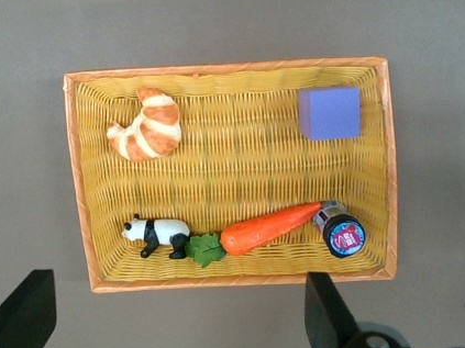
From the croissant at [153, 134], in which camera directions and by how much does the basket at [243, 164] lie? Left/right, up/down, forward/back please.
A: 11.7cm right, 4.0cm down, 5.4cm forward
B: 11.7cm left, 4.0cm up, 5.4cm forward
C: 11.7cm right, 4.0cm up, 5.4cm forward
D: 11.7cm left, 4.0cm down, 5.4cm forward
A
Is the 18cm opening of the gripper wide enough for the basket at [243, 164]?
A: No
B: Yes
A
